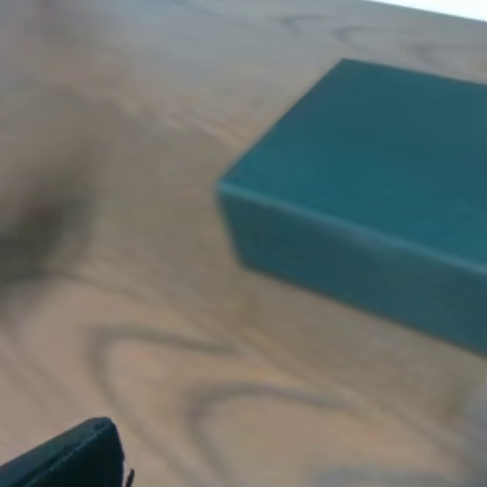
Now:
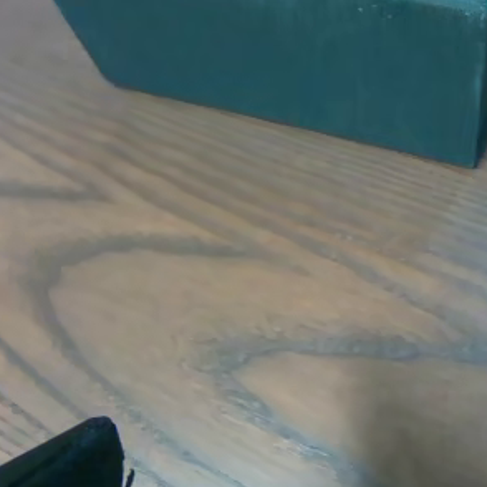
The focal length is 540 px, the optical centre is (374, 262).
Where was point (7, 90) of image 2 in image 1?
[165, 262]
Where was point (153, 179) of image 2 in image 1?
[272, 343]
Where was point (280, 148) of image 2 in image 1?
[362, 330]
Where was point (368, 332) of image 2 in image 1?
[420, 471]
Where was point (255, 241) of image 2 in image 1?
[344, 397]
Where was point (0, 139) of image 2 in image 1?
[161, 300]
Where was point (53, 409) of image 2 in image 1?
out of view
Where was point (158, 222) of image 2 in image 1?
[276, 376]
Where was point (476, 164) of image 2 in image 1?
out of view
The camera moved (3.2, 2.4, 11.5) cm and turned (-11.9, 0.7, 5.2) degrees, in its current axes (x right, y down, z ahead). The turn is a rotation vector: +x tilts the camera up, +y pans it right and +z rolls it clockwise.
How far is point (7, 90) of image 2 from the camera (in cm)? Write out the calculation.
Match in image 1: (165, 262)
Lens distortion: too large to triangulate
Depth by eye: about 29.4 cm
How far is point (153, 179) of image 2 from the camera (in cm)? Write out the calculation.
Match in image 1: (272, 343)
Lens distortion: small
Without the rotation = (272, 343) rotated by (11.9, -0.7, -5.2) degrees = (269, 240)
Disparity in x = 269 - 153 = 116 px
Pixels from centre = 269 - 374 = -105 px
Depth = (focal length * move right - pixels from centre * move ahead) / disparity = (540 * 3.2 - (-105) * 11.5) / 116 = (1728 - (-1207.5)) / 116 = 2935.5 / 116 = 25.3 cm
